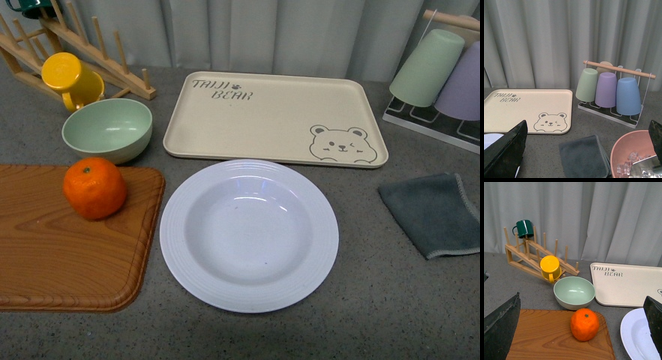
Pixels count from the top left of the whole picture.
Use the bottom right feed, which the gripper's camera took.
Query: How far away from the viewer does the plate @ [633, 334] sit?
(A) 24 cm (B) 40 cm (C) 68 cm
Result: (B)
Query: Okay, the orange @ [584, 324] versus pixel [563, 322]: which one's closer to the camera?
(A) pixel [563, 322] (B) the orange @ [584, 324]
Result: (B)
Query: Using depth, how far is the orange @ [584, 324] from pixel [622, 221]?
(A) 24 cm (B) 48 cm
Result: (B)
Query: What's the camera's distance to pixel [519, 233]?
(A) 225 cm (B) 68 cm (C) 124 cm
Result: (B)
Query: From where this photo was taken, how far away is pixel [507, 193]?
(A) 29 cm (B) 133 cm (C) 63 cm (D) 284 cm
Result: (C)
Query: By how much does the camera's distance to pixel [534, 213] exceed its distance to pixel [573, 352]?
(A) 3 cm (B) 31 cm (C) 15 cm (D) 7 cm
Result: (B)
Query: Looking at this photo, what's the depth of pixel [492, 304]?
(A) 76 cm (B) 123 cm (C) 47 cm
Result: (C)
